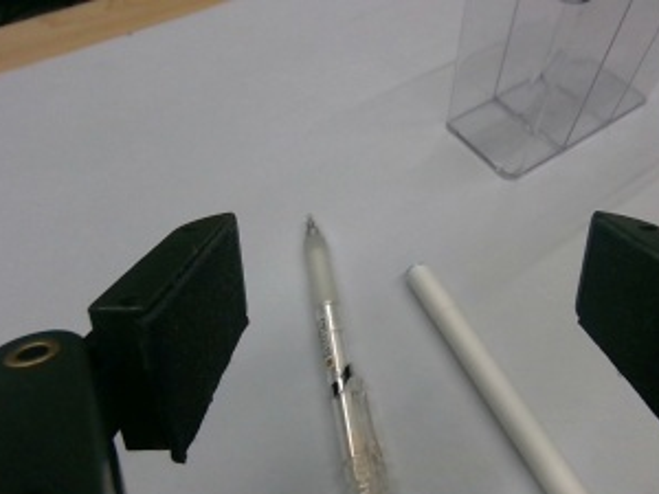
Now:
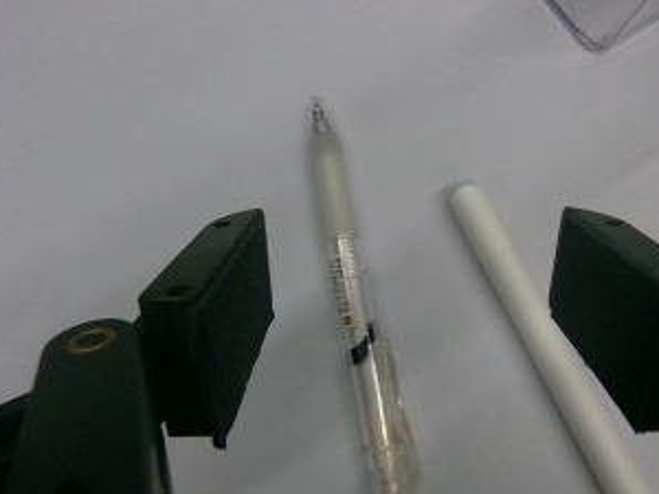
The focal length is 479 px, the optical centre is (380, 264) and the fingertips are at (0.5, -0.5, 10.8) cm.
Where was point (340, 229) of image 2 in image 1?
[325, 298]
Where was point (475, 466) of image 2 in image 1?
[440, 484]
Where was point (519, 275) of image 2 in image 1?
[464, 328]
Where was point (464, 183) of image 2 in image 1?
[417, 263]
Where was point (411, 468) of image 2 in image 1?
[384, 483]
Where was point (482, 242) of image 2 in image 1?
[432, 305]
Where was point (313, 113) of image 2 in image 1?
[306, 224]
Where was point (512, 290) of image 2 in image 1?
[460, 340]
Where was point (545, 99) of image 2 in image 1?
[476, 211]
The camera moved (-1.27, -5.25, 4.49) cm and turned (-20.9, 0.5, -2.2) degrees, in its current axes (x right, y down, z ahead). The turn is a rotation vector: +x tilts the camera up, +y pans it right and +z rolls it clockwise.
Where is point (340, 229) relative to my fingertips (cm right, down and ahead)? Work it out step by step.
Match in image 1: (325, 298)
Lens distortion: small
Corrected for the turn = (325, 298) rotated by (20.9, -0.5, 2.2) degrees = (320, 117)
Disparity in y = 117 − 229 = -112 px
Pixels from centre = 117 − 264 = -147 px
Depth = (focal length × move down − pixels from centre × move ahead) ÷ disparity = (479 × (-5.25) − (-147) × 4.49) ÷ (-112) = (-2514.75 − (-660.03)) ÷ (-112) = -1854.72 ÷ (-112) = 16.6 cm
Right of the camera = (x − centre x) × depth ÷ focal length = (340 − 380) × 16.6 ÷ 479 = -1.4 cm
Down from the camera = (y − centre y) × depth ÷ focal length = (229 − 264) × 16.6 ÷ 479 = -1.2 cm
Offset = (right, down, depth) − fingertips = (-1.4, -1.2, 16.6) − (0.5, -0.5, 10.8) = (-1.9, -0.7, 5.8) cm
Is that point where the fingertips would close? no
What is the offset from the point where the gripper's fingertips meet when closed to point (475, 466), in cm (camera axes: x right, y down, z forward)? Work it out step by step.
Match in image 1: (440, 484)
Lens distortion: small
Corrected for the turn = (440, 484) rotated by (20.9, -0.5, 2.2) degrees = (426, 297)
Disparity in y = 297 − 466 = -169 px
Pixels from centre = 297 − 264 = 33 px
Depth = (focal length × move down − pixels from centre × move ahead) ÷ disparity = (479 × (-5.25) − 33 × 4.49) ÷ (-169) = (-2514.75 − 148.17) ÷ (-169) = -2662.92 ÷ (-169) = 15.8 cm
Right of the camera = (x − centre x) × depth ÷ focal length = (475 − 380) × 15.8 ÷ 479 = 3.1 cm
Down from the camera = (y − centre y) × depth ÷ focal length = (466 − 264) × 15.8 ÷ 479 = 6.7 cm
Offset = (right, down, depth) − fingertips = (3.1, 6.7, 15.8) − (0.5, -0.5, 10.8) = (2.6, 7.2, 5.0) cm
Is that point where the fingertips would close? no
